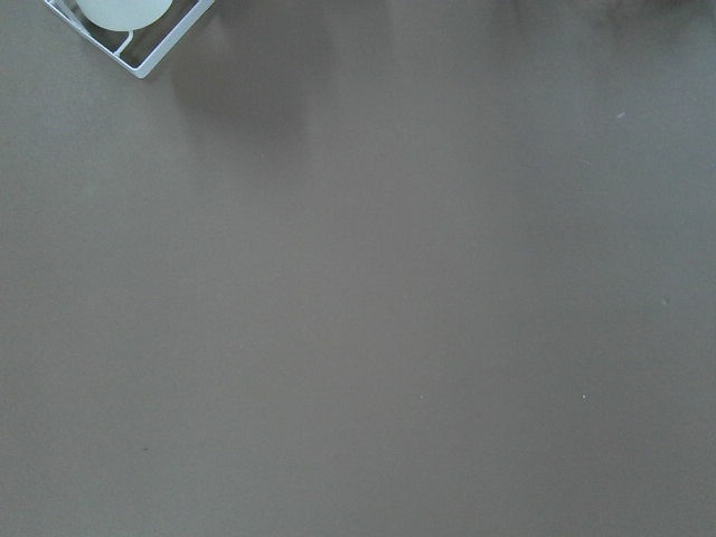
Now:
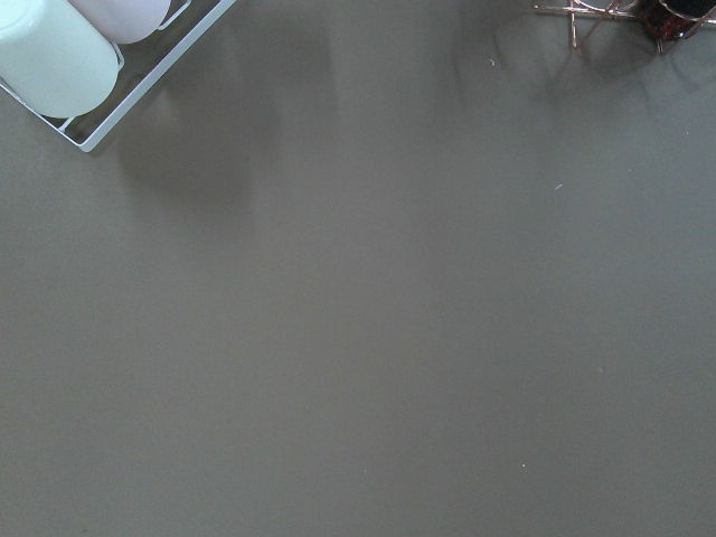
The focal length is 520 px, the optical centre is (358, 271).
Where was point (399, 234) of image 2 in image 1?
[456, 161]
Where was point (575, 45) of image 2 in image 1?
out of view
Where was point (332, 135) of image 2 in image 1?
[387, 62]
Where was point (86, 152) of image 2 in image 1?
[140, 78]
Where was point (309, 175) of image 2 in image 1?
[363, 101]
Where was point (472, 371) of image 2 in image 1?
[530, 301]
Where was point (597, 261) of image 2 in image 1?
[661, 191]
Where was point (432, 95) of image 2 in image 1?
[489, 21]
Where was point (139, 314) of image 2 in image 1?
[194, 239]
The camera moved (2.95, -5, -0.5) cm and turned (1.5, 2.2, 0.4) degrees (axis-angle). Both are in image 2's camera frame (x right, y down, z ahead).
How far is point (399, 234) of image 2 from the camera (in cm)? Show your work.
Same point in image 1: (456, 161)
Lens distortion: small
Without the rotation = (456, 161) rotated by (-1.5, -2.2, -0.4) degrees = (434, 175)
Shift in y = 175 − 234 = -59 px
Pixels from centre = 175 − 271 = -96 px
Depth = (focal length × move down − pixels from centre × move ahead) / shift = (520 × (-5) − (-96) × (-0.5)) / (-59) = (-2600 − 48) / (-59) = -2648 / (-59) = 44.9 cm
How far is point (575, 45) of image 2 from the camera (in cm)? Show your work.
Same point in image 1: out of view, so can't triangulate
Depth by eye ≈ 49.8 cm
